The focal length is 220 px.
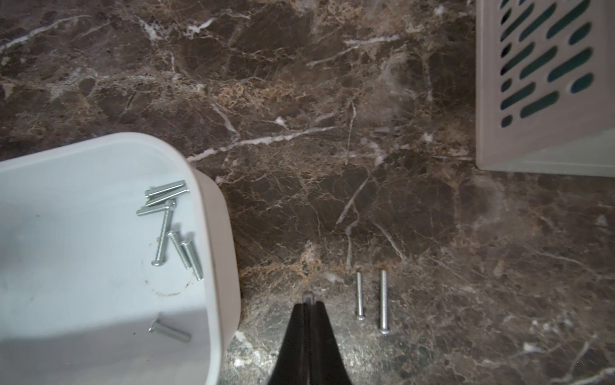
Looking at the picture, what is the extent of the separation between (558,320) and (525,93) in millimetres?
157

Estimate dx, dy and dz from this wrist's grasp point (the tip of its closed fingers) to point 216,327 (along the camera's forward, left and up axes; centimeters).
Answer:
(1.8, 4.7, -1.5)

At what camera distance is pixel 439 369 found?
6.46 inches

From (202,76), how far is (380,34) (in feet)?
0.540

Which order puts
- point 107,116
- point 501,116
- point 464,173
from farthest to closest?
point 107,116 → point 464,173 → point 501,116

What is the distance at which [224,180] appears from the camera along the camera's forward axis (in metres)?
0.189

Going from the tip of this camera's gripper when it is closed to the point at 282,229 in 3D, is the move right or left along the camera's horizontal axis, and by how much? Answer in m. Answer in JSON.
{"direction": "left", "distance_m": 0.020}

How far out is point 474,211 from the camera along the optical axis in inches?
6.76

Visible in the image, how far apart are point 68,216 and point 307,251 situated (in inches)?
8.62

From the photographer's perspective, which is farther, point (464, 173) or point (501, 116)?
point (464, 173)

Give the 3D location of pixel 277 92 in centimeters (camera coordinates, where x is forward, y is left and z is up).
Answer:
(19.3, 2.4, 8.3)

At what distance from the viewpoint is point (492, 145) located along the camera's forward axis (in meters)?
0.160

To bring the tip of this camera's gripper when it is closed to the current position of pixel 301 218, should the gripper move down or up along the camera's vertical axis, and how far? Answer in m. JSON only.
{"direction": "up", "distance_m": 0.031}

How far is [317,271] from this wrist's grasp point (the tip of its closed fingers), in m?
0.083

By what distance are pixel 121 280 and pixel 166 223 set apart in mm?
61

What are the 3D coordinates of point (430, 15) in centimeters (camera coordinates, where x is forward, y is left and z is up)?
(18.9, -11.0, 14.5)

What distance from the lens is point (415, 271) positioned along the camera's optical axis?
171mm

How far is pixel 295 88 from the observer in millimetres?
192

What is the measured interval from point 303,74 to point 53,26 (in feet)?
0.856

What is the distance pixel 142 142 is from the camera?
128 mm

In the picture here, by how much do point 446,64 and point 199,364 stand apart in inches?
12.22

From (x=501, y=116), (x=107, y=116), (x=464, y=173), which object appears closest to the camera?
(x=501, y=116)

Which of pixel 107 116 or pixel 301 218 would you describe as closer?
pixel 301 218

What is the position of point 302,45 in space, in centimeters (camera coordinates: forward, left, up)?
(19.5, 0.2, 12.4)

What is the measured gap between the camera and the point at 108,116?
8.04 inches

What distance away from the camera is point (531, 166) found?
15.7 cm

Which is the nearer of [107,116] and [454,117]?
[454,117]
